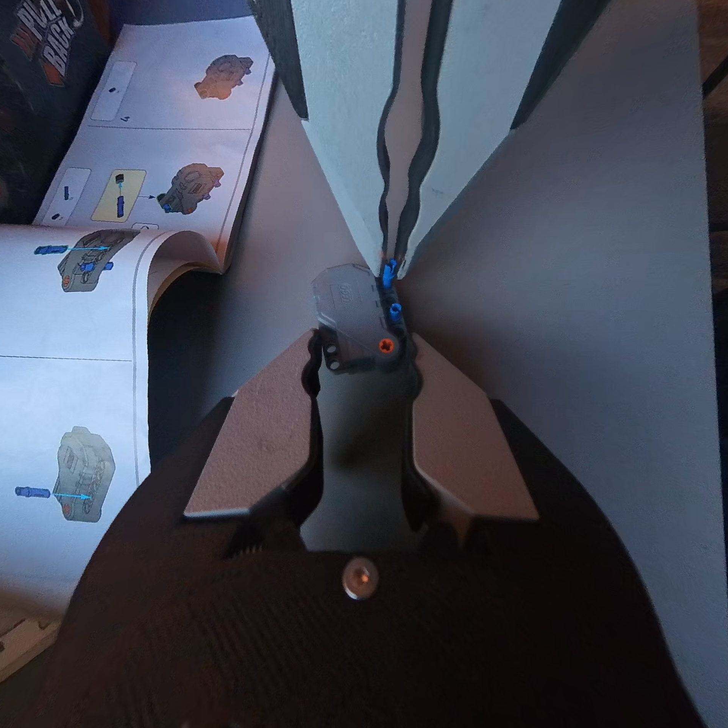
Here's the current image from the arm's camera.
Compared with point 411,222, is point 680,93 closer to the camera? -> no
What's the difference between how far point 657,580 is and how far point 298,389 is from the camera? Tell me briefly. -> 2.7 centimetres, approximately.
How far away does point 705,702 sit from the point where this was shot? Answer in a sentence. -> The depth is 11.3 centimetres.
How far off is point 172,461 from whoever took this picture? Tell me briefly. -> About 7.4 centimetres.
